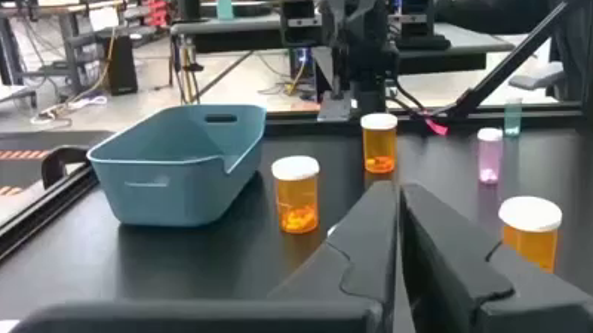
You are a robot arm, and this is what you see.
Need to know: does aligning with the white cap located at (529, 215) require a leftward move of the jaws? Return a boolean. False
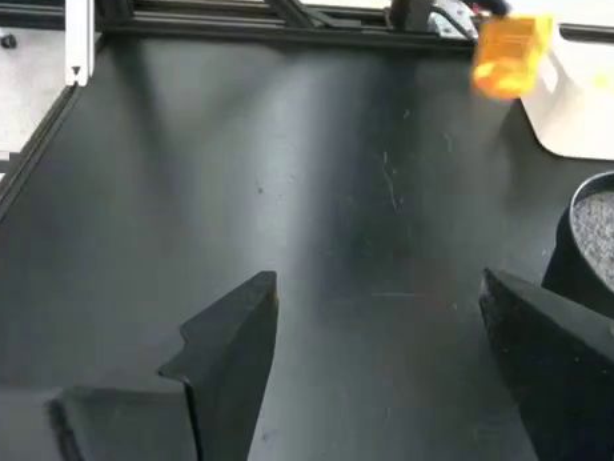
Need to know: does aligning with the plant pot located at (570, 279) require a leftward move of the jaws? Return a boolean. False
